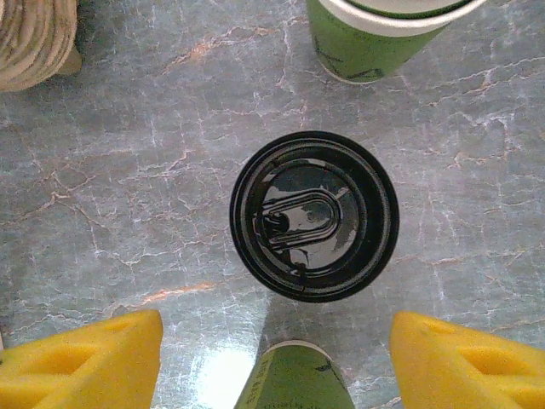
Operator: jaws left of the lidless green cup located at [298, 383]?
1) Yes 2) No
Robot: 1
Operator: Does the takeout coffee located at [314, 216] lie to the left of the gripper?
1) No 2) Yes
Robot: 1
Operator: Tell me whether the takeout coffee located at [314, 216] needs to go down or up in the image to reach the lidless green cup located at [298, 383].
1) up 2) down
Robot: 2
